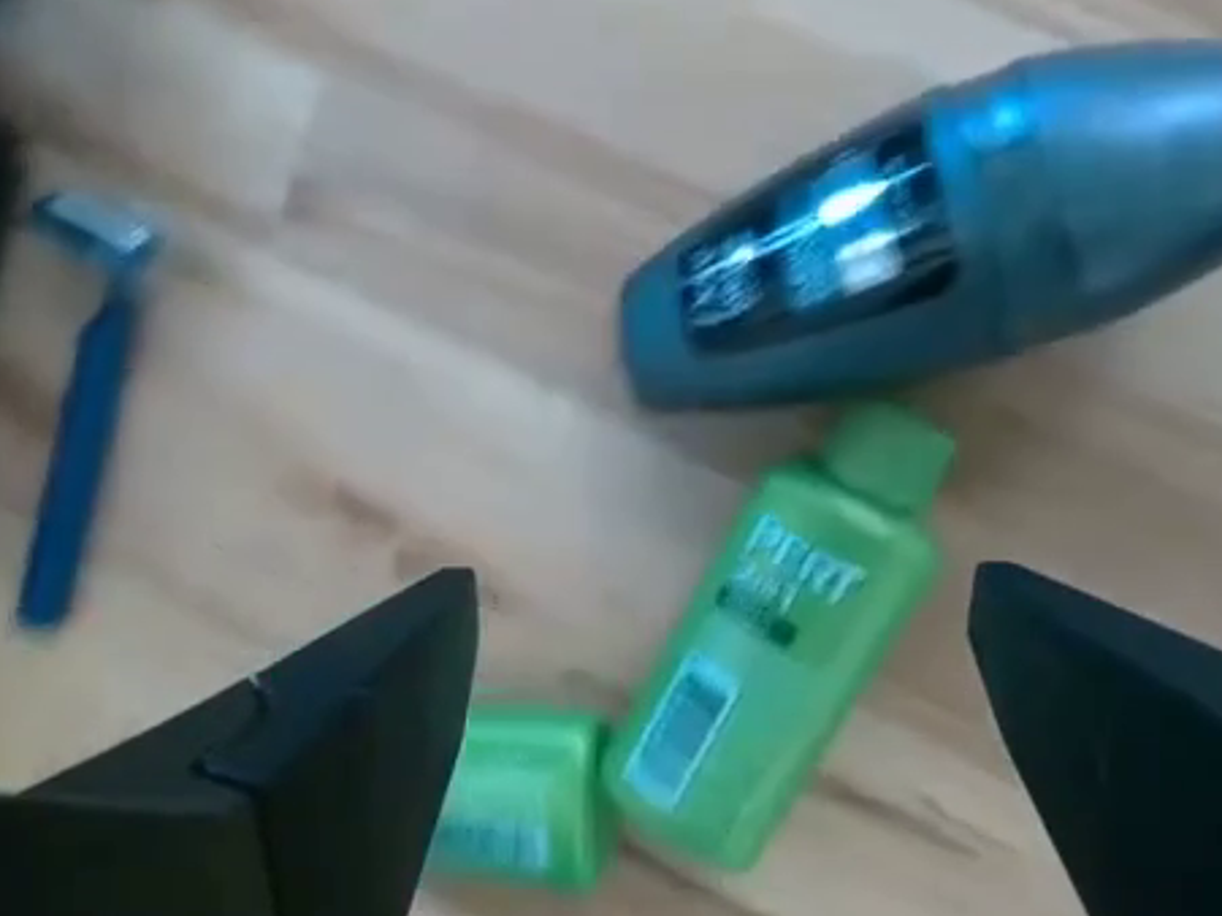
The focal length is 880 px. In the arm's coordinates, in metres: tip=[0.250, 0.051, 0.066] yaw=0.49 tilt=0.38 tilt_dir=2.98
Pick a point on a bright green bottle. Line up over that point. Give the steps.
Bright green bottle: pixel (781, 643)
Where the gripper would land: (807, 510)
Gap right in the picture: about -0.004 m
Gap up in the picture: about -0.024 m
Picture right, in the arm's axes = (cos(yaw), sin(yaw)) = (cos(0.49), sin(0.49)) = (0.882, 0.471)
Picture up, in the arm's axes = (-sin(yaw), cos(yaw)) = (-0.471, 0.882)
Move = gap right * picture right + gap up * picture up = -0.004 * (0.882, 0.471) + (-0.024) * (-0.471, 0.882) = (0.008, -0.023) m
New position = tip + move = (0.250, 0.051) + (0.008, -0.023) = (0.258, 0.028) m
Length of the move = sqrt(0.008^2 + (-0.023)^2) = 0.024 m
Lined up before moving (within 0.02 m)? 0.024 >= 0.02, so no
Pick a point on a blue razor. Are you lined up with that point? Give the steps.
Blue razor: pixel (71, 402)
Where the gripper would land: (807, 510)
Gap right in the picture: about -0.186 m
Gap up in the picture: about 0.015 m
Picture right, in the arm's axes = (cos(yaw), sin(yaw)) = (cos(0.49), sin(0.49)) = (0.882, 0.471)
Picture up, in the arm's axes = (-sin(yaw), cos(yaw)) = (-0.471, 0.882)
Move = gap right * picture right + gap up * picture up = -0.186 * (0.882, 0.471) + 0.015 * (-0.471, 0.882) = (-0.171, -0.074) m
New position = tip + move = (0.250, 0.051) + (-0.171, -0.074) = (0.079, -0.023) m
Length of the move = sqrt((-0.171)^2 + (-0.074)^2) = 0.186 m
Lined up (within 0.02 m)? 0.186 >= 0.02, so no
